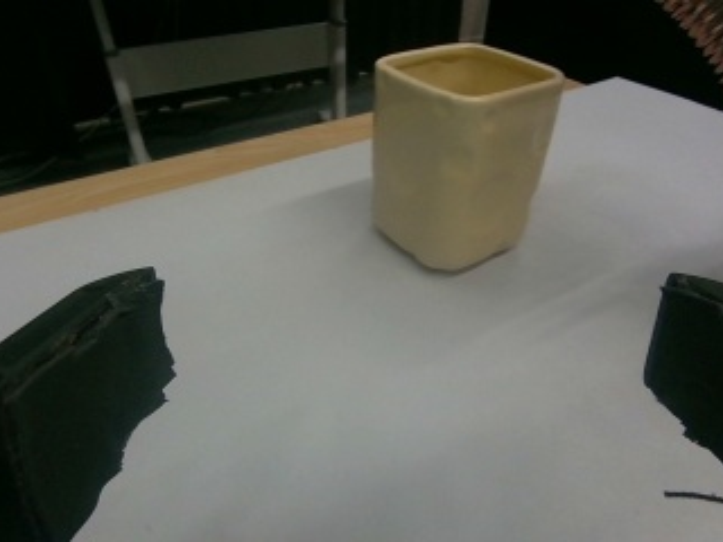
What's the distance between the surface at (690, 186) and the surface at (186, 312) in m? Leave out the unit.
0.39
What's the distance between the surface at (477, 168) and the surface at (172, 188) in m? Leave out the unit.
0.28
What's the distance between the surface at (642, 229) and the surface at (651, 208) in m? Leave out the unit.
0.03
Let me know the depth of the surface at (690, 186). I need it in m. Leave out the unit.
0.40
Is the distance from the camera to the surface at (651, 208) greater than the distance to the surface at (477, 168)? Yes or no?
Yes.
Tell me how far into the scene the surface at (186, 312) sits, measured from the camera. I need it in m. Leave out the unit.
0.28
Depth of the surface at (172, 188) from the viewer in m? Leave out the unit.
0.42
